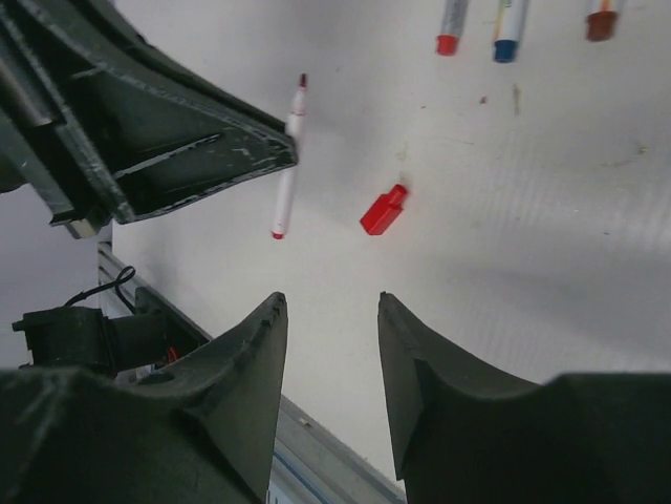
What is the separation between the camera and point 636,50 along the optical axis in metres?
0.156

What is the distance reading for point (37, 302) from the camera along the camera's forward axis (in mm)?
675

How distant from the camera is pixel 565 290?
0.179 m

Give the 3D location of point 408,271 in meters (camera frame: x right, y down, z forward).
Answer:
(0.042, 0.010, 0.240)

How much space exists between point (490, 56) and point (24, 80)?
0.642ft

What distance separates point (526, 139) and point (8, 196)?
2.388 feet

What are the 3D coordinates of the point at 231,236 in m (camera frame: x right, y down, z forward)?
(-0.100, -0.017, 0.385)

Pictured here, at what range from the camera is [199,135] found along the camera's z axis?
175mm

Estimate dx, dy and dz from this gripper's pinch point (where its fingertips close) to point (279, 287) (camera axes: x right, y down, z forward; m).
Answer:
(-0.046, 0.009, 0.184)

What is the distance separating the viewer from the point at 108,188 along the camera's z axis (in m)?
0.169

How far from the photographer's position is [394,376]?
0.109 m

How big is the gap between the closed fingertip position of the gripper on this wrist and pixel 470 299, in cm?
9.5

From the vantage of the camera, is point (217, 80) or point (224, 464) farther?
point (217, 80)

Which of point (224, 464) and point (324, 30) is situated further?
point (324, 30)

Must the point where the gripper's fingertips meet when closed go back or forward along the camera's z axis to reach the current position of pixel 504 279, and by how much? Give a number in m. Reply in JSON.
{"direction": "forward", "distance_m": 0.049}

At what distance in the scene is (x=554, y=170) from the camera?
0.180m

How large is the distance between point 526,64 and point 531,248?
84 mm

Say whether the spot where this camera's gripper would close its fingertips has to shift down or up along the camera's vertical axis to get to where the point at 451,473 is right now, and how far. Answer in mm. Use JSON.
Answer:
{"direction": "down", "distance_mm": 17}

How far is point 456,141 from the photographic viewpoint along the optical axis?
21.2 cm

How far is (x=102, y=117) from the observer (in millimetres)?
162

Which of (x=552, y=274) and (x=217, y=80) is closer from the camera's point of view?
(x=552, y=274)

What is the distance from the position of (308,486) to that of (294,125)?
0.912 ft

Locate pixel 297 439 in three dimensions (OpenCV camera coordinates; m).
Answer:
(-0.032, 0.149, 0.328)

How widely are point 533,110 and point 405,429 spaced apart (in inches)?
6.20

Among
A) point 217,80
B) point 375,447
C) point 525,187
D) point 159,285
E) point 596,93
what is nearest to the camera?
point 596,93

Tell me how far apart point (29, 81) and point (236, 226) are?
0.772 feet

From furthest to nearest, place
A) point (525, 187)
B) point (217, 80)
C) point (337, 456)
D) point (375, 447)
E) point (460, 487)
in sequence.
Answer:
point (217, 80) > point (337, 456) > point (375, 447) > point (525, 187) > point (460, 487)
